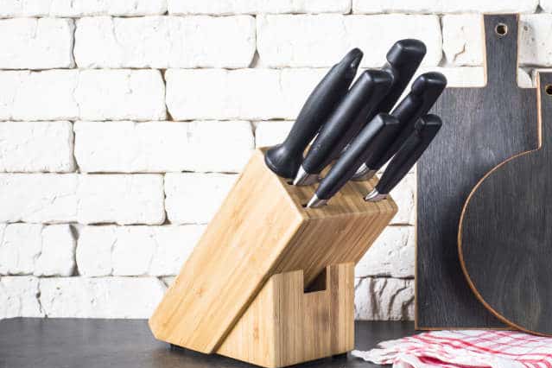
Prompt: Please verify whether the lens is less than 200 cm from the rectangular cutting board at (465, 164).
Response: yes

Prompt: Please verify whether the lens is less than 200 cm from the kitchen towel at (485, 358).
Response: yes

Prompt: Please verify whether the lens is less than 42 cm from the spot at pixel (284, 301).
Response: no

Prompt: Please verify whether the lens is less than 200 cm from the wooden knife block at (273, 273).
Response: yes

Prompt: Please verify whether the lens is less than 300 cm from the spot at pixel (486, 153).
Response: yes

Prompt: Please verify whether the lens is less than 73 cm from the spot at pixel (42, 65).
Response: no

